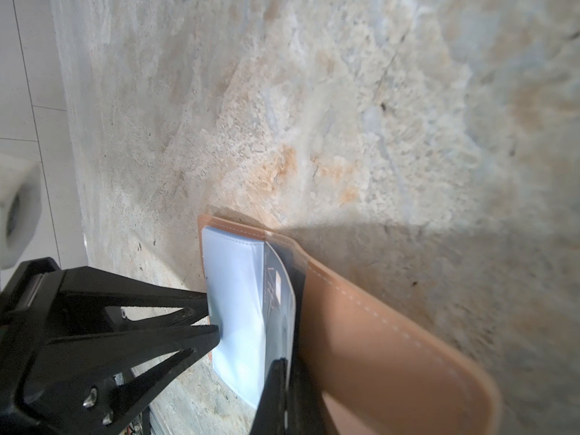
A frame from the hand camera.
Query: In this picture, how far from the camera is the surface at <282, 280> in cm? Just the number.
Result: 10.4
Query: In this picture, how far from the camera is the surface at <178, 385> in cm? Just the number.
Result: 24.7
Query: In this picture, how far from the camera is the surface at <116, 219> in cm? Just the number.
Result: 33.2
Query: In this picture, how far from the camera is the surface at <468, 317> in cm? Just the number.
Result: 7.1
